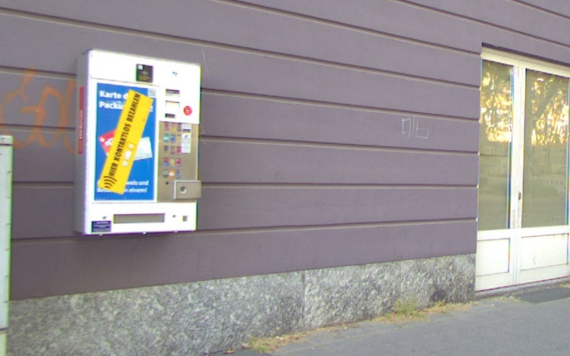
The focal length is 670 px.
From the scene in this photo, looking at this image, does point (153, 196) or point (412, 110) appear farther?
point (412, 110)

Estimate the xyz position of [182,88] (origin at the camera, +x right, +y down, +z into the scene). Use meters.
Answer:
(-0.61, -0.53, 4.27)

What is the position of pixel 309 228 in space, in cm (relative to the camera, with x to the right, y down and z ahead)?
(20, 37, 522)

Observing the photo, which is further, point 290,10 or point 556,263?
point 556,263

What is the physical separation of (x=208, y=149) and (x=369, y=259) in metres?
1.70

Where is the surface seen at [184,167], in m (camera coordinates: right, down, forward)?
(-0.60, -0.06, 4.31)

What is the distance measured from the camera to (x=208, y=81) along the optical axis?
15.5 feet

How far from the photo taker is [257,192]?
196 inches

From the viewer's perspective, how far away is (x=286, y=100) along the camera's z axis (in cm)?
505

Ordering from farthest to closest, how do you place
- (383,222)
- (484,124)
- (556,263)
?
(556,263)
(484,124)
(383,222)

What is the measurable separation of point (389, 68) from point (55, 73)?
265cm

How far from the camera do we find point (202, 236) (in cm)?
474

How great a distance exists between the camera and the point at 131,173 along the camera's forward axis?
417 cm

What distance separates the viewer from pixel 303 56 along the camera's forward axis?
16.9 ft

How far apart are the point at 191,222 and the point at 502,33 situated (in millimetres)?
3735

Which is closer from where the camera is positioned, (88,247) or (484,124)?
(88,247)

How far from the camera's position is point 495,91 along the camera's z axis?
21.9ft

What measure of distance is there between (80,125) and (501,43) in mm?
4207

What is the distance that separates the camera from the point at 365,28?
17.9ft

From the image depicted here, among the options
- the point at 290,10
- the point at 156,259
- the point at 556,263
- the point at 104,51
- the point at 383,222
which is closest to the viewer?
the point at 104,51

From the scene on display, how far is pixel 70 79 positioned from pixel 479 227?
3.91 meters

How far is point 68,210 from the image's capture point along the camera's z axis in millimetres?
4249

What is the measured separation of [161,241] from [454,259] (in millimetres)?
2877
